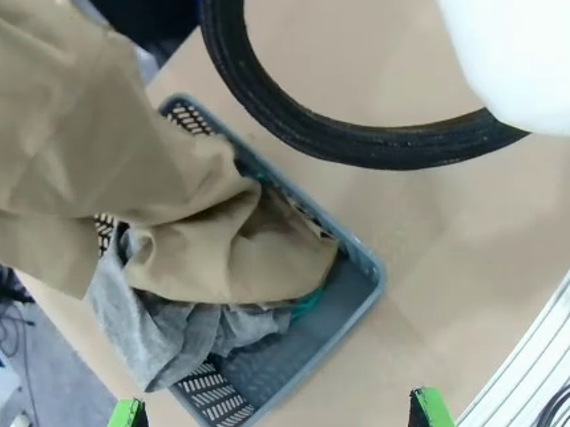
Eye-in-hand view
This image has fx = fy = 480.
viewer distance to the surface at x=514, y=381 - 59 cm.
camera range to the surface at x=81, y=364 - 156 cm.
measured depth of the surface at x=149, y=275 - 39 cm.
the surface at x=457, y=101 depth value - 56 cm.
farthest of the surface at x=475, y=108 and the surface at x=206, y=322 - The surface at x=475, y=108.
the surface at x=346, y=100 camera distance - 59 cm.
